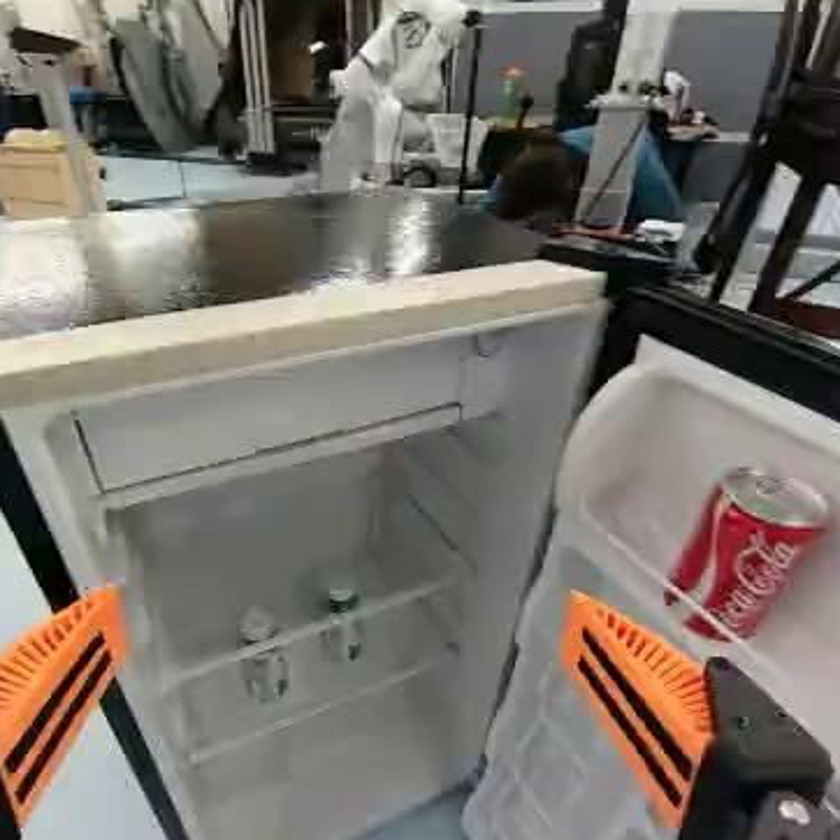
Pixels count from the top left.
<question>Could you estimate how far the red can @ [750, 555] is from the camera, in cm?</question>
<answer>31.5</answer>
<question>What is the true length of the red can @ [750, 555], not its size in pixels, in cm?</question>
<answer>10.9</answer>
